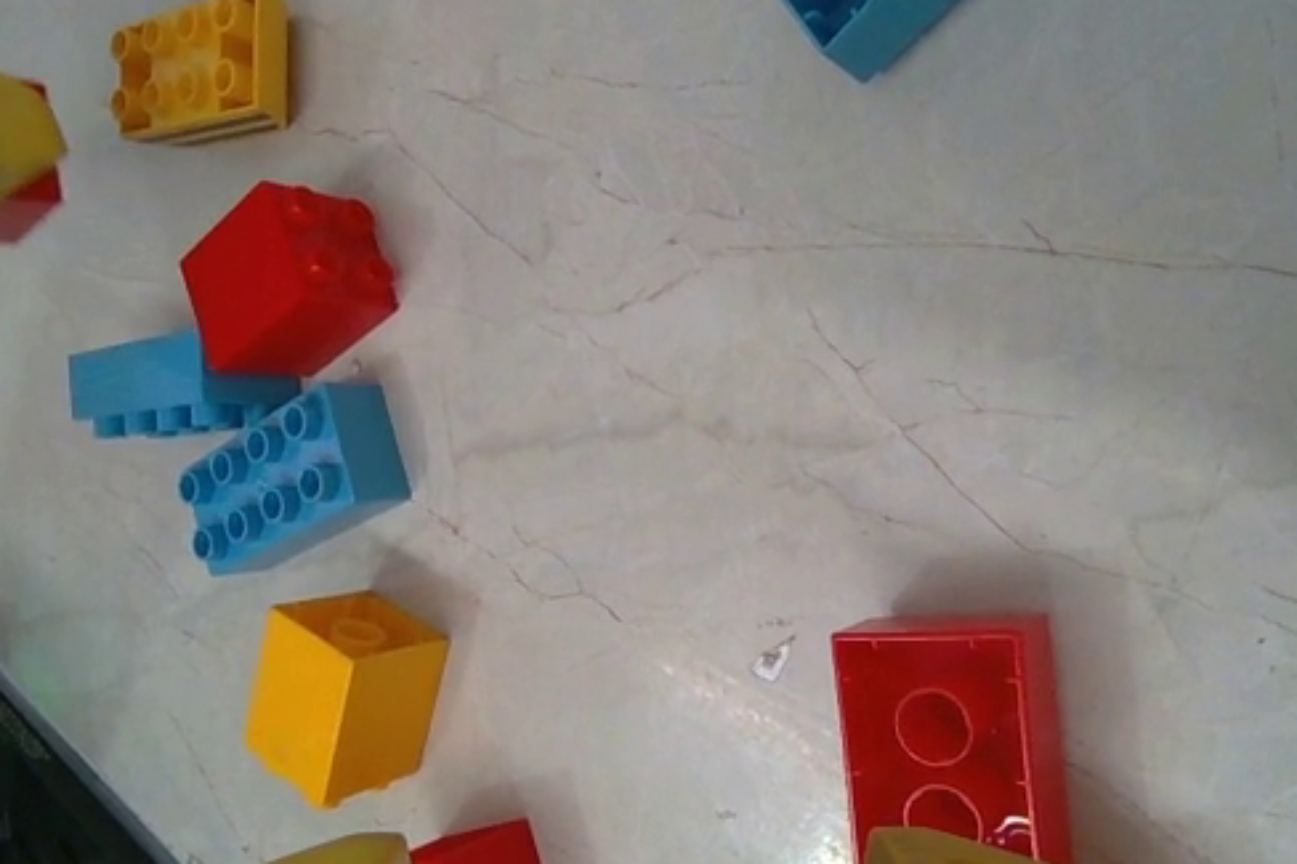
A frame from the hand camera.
Query: Reading this photo right to left, which comes first, the flat red brick at (950, 745) or the yellow cube at (344, 692)?
Result: the flat red brick
Query: If the flat red brick at (950, 745) is tapped gently on its right side as the camera sees it, so it shifts a bit, are the red cube at (285, 275) and the flat red brick at (950, 745) further apart or closer together afterwards?
Result: closer together
Query: With the gripper at the image centre, which of its sides is less likely to bump the yellow cube at (344, 692), left or right?
Result: right
